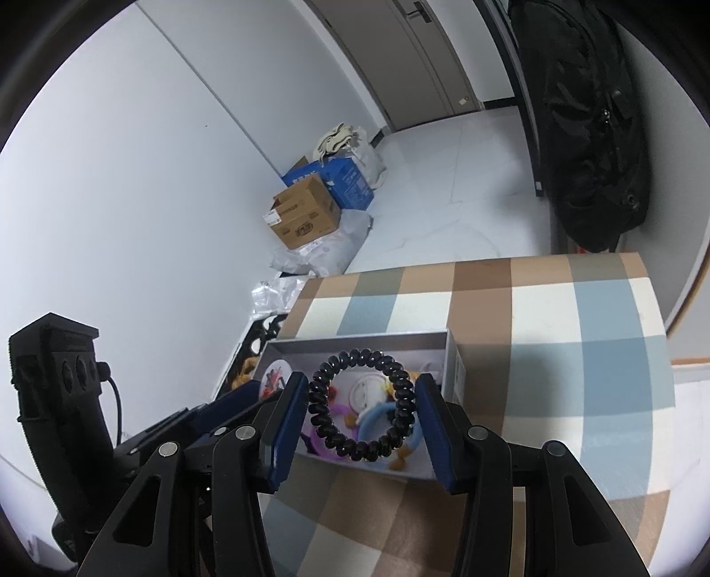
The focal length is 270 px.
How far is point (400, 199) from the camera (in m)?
1.289
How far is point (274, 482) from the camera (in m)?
0.061
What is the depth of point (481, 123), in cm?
147.9
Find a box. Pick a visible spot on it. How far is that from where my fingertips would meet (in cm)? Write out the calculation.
Where the fingertips would meet: at (364, 383), depth ≈ 12.9 cm
Box: at (304, 213), depth ≈ 105.6 cm
Ahead = object depth − fingertip depth = 105.6 − 12.9 = 92.7 cm
Right of the fingertips ≈ -23.8 cm
Down from the fingertips ≈ -42.5 cm
Total distance = √(ahead² + right² + down²) = √(92.7² + (-23.8)² + (-42.5)²) = 104.7 cm
